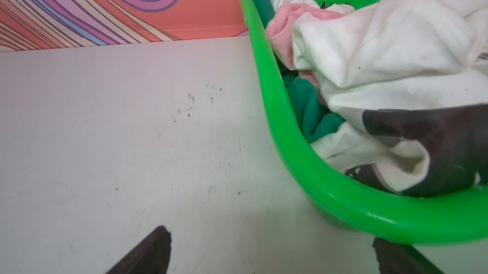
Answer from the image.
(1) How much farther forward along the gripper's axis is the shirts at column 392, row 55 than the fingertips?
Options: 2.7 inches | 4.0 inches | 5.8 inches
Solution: 2.7 inches
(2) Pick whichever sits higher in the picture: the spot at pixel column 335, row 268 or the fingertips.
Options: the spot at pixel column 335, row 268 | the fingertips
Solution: the fingertips
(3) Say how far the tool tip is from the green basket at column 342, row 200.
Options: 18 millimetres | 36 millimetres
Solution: 36 millimetres
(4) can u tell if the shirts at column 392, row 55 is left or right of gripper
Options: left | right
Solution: right
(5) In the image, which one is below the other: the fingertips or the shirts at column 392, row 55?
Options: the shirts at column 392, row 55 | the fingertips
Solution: the fingertips
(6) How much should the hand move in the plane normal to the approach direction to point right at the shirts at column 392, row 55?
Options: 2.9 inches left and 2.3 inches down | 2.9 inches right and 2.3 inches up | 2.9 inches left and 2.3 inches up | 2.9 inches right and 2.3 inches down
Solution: 2.9 inches right and 2.3 inches up
